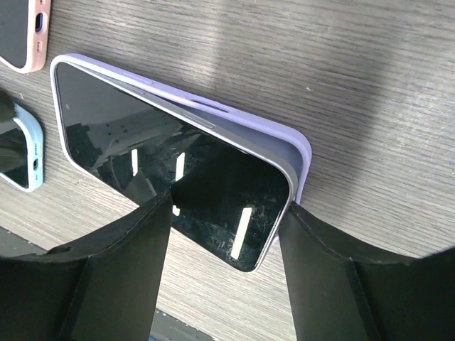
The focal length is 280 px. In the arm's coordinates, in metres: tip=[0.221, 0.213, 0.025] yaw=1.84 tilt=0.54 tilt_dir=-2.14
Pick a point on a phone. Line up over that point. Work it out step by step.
Phone: at (178, 163)
Where the gripper would land: (223, 203)
Error right in the picture ~ -0.020 m
Error up in the picture ~ 0.025 m
Picture right, in the arm's axes = (cos(yaw), sin(yaw)) = (cos(1.84), sin(1.84)) = (-0.266, 0.964)
Picture up, in the arm's axes = (-sin(yaw), cos(yaw)) = (-0.964, -0.266)
Move = error right * picture right + error up * picture up = -0.020 * (-0.266, 0.964) + 0.025 * (-0.964, -0.266) = (-0.019, -0.026) m
New position = tip + move = (0.221, 0.213) + (-0.019, -0.026) = (0.202, 0.187) m
Distance to move = sqrt((-0.019)**2 + (-0.026)**2) = 0.032 m
Already lined up (within 0.02 m)? 0.032 >= 0.02, so no
